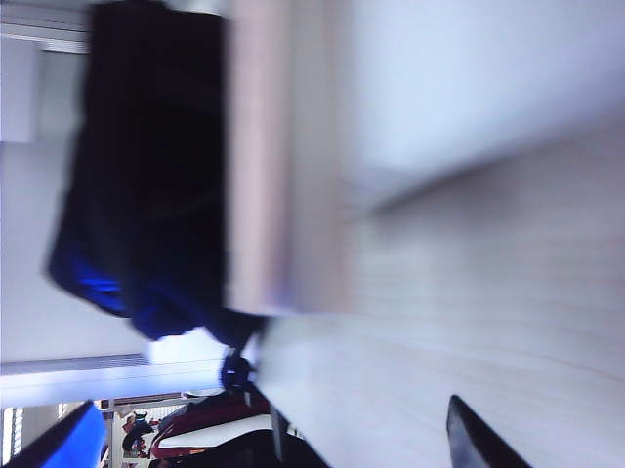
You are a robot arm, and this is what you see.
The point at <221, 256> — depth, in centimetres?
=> Approx. 36.7 centimetres.
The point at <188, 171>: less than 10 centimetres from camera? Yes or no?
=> No.
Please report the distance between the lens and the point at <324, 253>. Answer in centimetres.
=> Approx. 12.0 centimetres.
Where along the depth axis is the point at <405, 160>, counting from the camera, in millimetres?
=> Approx. 209 millimetres.
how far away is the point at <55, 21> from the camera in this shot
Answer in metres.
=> Approx. 0.753 metres.
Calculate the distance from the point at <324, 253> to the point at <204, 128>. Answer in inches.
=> Approx. 9.5 inches.
